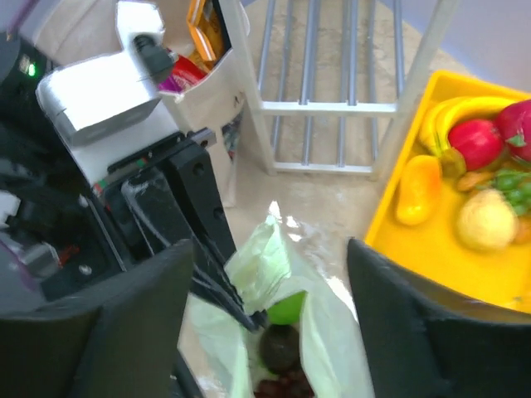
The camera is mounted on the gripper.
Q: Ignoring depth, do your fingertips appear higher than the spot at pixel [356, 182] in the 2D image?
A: no
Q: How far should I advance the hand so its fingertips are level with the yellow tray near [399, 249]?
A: approximately 19 centimetres
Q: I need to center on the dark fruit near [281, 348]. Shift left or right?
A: right
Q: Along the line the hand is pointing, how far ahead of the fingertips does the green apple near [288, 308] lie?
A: approximately 7 centimetres
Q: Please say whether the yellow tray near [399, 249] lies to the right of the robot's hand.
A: yes
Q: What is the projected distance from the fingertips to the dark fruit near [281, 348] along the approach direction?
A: approximately 4 centimetres
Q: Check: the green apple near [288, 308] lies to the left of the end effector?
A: no
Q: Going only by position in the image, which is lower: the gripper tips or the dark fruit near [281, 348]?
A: the dark fruit near [281, 348]
